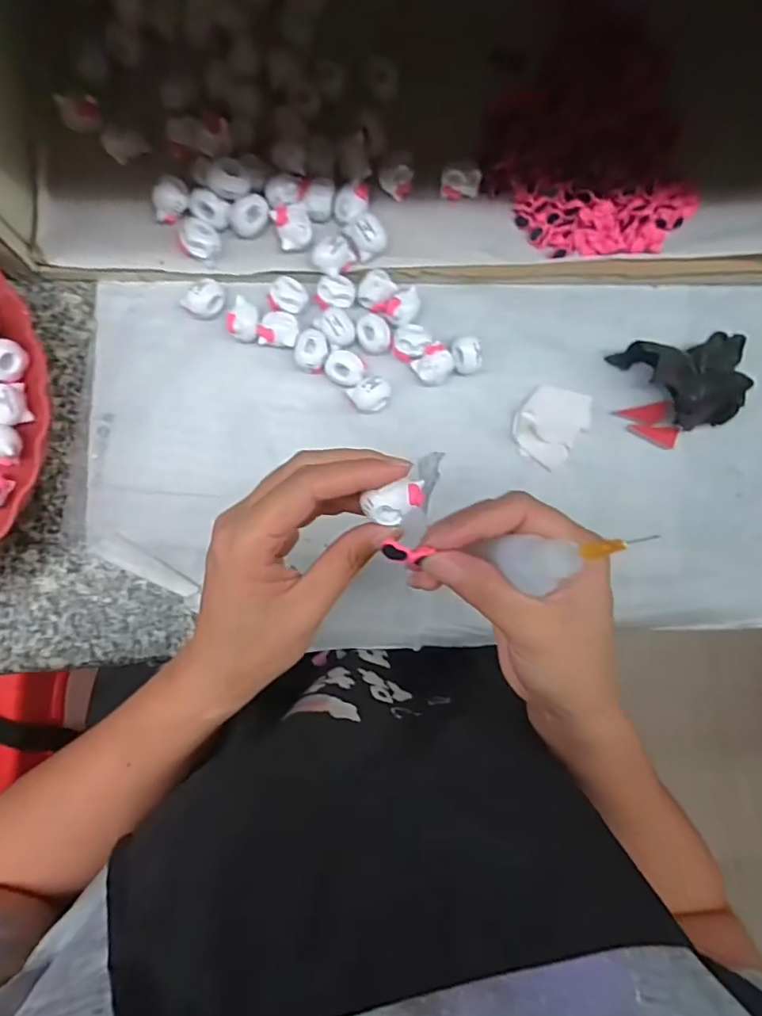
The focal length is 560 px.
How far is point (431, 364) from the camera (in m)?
0.361
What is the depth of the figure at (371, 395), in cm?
36.3
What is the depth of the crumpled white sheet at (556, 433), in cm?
37.8
